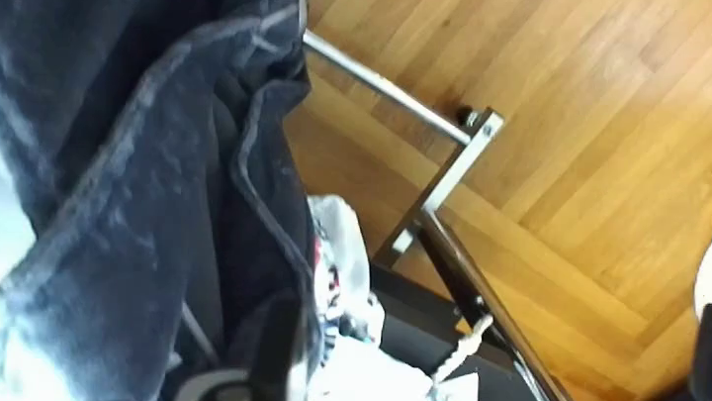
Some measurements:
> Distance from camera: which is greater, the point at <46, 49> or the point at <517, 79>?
point at <517, 79>
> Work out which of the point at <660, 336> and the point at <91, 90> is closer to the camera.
point at <91, 90>
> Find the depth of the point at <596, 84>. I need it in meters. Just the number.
1.176
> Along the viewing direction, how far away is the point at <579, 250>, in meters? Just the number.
1.324
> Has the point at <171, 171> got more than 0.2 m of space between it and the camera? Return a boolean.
true
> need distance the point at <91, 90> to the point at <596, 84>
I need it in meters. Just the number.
0.951
